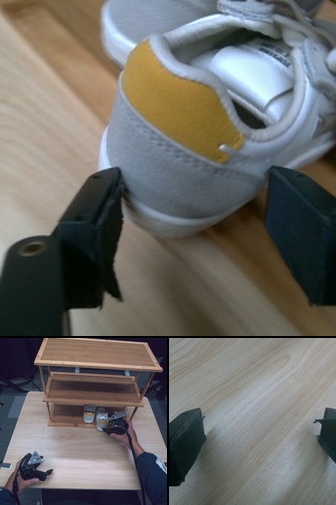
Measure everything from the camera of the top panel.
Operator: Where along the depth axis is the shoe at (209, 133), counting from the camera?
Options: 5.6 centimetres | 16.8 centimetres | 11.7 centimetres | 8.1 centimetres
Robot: 8.1 centimetres
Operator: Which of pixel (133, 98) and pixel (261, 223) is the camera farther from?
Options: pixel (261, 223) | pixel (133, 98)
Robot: pixel (261, 223)
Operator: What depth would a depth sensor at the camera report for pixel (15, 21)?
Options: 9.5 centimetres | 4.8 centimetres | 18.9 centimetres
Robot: 18.9 centimetres
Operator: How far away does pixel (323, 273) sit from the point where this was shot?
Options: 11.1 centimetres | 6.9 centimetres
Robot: 6.9 centimetres
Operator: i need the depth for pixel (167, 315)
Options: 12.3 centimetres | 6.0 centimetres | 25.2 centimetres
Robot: 12.3 centimetres
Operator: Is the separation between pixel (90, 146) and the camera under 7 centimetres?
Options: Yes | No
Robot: No
